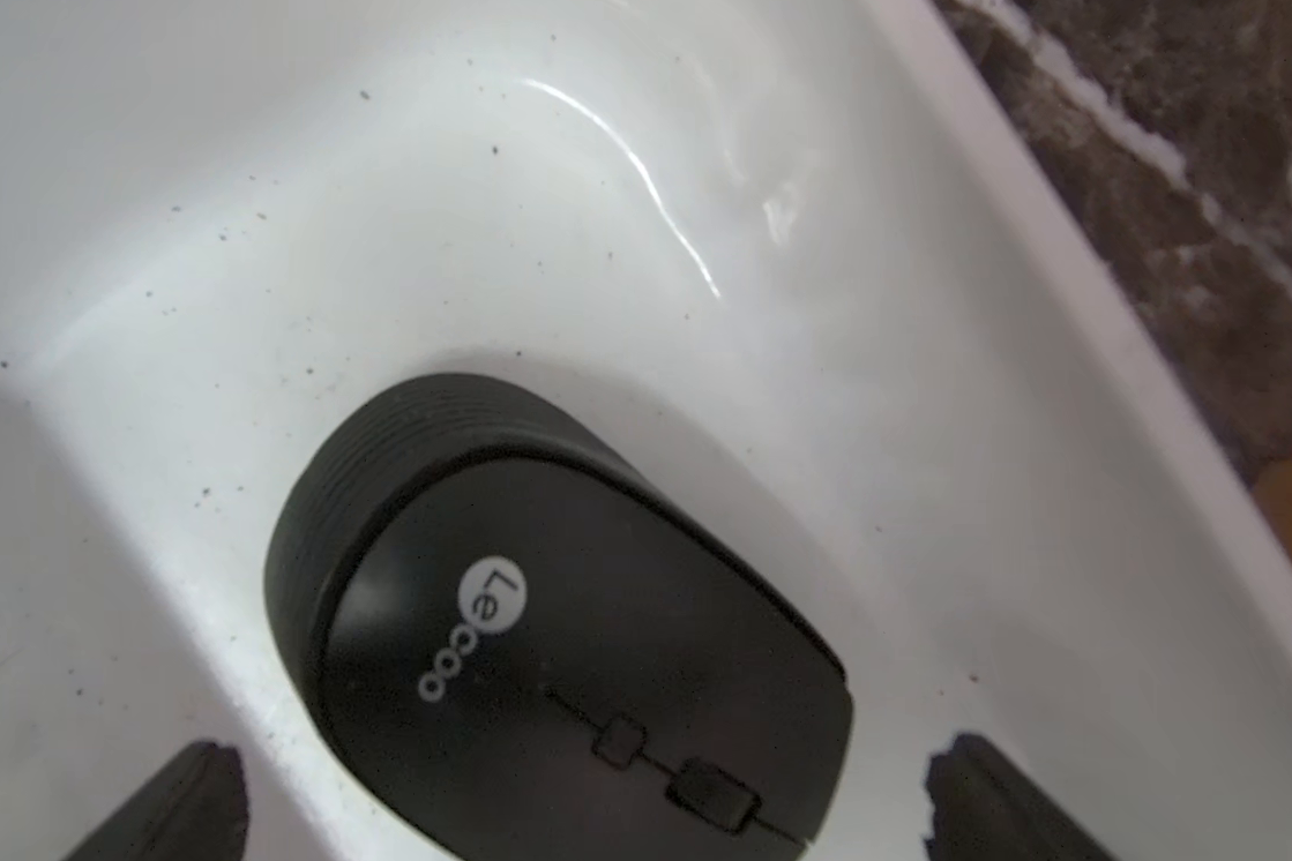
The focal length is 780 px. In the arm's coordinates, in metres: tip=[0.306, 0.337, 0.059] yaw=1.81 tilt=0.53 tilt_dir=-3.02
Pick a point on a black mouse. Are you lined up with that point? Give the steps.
Black mouse: pixel (557, 676)
Going straight down, the gripper lands at: (571, 728)
Gap right in the picture ≈ -0.001 m
Gap up in the picture ≈ 0.007 m
Picture right, in the arm's axes = (cos(yaw), sin(yaw)) = (cos(1.81), sin(1.81)) = (-0.237, 0.972)
Picture up, in the arm's axes = (-sin(yaw), cos(yaw)) = (-0.972, -0.237)
Move = gap right · picture right + gap up · picture up = -0.001 · (-0.237, 0.972) + 0.007 · (-0.972, -0.237) = (-0.007, -0.003) m
New position = tip + move = (0.306, 0.337) + (-0.007, -0.003) = (0.299, 0.334) m
Distance to move = √((-0.007)² + (-0.003)²) = 0.008 m
Lined up (within 0.02 m)? 0.008 < 0.02, so yes
